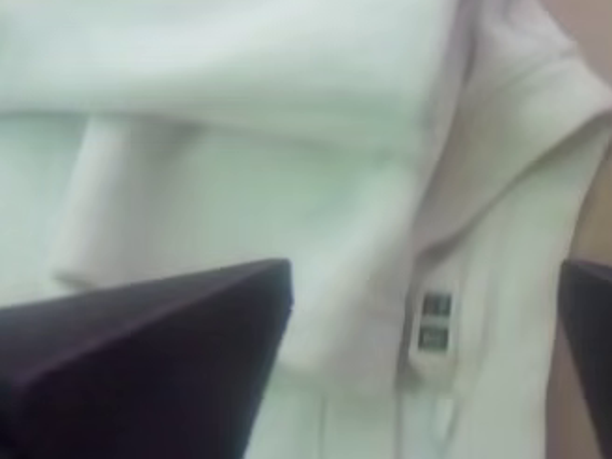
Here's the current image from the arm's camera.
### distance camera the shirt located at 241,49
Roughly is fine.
approximately 190 millimeters

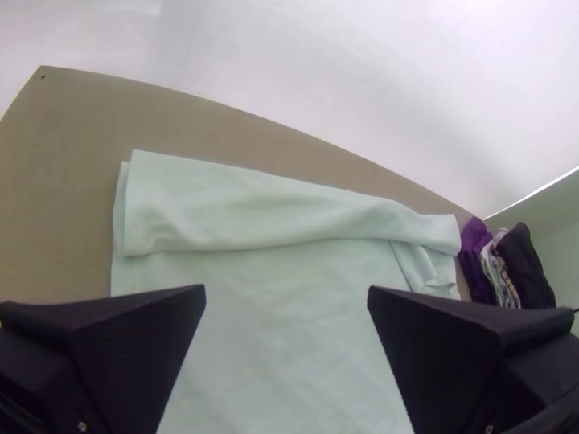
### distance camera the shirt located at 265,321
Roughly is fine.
approximately 279 millimeters

